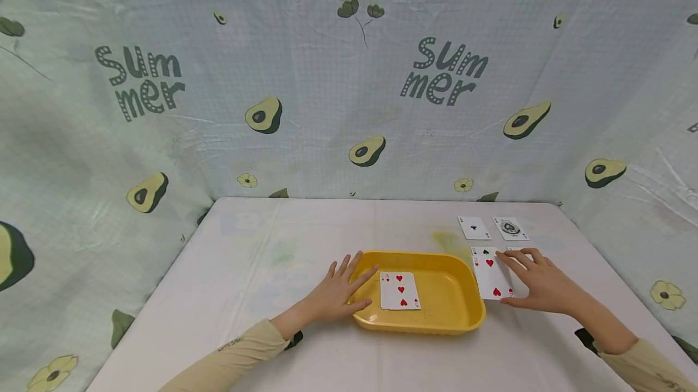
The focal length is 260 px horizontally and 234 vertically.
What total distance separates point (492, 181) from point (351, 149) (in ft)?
1.337

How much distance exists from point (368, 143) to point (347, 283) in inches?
14.84

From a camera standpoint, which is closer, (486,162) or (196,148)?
(196,148)

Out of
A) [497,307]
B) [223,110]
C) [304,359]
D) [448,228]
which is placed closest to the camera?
[304,359]

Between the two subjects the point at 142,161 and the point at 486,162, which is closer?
the point at 142,161

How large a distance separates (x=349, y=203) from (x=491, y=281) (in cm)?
42.4

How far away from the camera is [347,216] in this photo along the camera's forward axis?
0.728m

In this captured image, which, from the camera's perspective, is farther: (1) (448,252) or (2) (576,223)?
(2) (576,223)

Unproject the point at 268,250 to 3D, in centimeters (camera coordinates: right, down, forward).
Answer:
(-19.8, 14.3, 62.1)

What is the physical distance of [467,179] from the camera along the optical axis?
2.391 ft

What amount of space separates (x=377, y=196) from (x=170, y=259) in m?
0.538

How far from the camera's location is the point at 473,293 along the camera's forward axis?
0.542m

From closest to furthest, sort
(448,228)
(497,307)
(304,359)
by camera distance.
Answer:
(304,359) → (497,307) → (448,228)

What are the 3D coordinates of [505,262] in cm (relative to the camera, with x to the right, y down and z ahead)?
(28.2, 13.4, 47.9)

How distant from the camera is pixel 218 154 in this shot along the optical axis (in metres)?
0.664

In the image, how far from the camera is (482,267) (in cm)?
50.2

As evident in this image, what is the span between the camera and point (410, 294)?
0.533 meters

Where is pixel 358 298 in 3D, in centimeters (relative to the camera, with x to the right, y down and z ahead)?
(1.2, 22.8, 52.7)

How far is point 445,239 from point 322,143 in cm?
40.9

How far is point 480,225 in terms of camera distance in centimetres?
69.2

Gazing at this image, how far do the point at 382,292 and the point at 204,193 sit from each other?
54.7 cm

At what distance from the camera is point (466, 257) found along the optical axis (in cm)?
60.9

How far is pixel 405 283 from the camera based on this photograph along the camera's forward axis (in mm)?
554
